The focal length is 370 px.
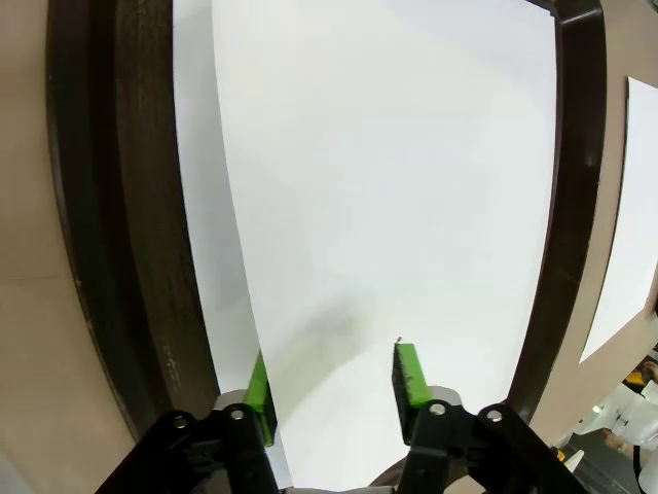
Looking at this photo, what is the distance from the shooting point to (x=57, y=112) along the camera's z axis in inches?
3.50

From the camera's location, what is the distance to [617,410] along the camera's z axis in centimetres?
63.2

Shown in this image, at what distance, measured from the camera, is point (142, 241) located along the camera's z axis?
13.1 cm

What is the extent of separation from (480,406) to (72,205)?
0.992 ft

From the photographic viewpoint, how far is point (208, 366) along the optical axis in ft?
0.52

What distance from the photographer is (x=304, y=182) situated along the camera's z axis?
142 millimetres

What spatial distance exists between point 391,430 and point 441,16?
0.802 feet

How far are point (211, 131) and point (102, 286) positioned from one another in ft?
0.23

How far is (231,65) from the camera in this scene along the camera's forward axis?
0.396 ft

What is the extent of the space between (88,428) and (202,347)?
0.09 metres

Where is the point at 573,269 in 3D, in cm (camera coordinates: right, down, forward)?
(17.5, 1.5, 22.2)

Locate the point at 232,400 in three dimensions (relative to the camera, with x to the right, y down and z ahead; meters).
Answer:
(-0.030, 0.049, 0.109)

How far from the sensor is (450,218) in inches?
7.23

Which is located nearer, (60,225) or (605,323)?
(60,225)

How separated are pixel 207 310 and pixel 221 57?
0.334 feet

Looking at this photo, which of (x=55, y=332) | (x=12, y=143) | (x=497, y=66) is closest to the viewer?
(x=12, y=143)

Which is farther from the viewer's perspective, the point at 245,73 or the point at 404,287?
the point at 404,287

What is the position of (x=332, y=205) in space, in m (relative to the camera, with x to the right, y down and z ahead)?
(0.002, -0.017, 0.150)

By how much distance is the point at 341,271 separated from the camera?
0.16 meters

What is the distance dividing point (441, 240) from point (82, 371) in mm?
189

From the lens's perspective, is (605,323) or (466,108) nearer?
(466,108)

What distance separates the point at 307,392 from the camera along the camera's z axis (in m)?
0.18

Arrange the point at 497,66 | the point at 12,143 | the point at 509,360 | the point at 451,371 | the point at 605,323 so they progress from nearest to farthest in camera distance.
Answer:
the point at 12,143
the point at 497,66
the point at 451,371
the point at 509,360
the point at 605,323
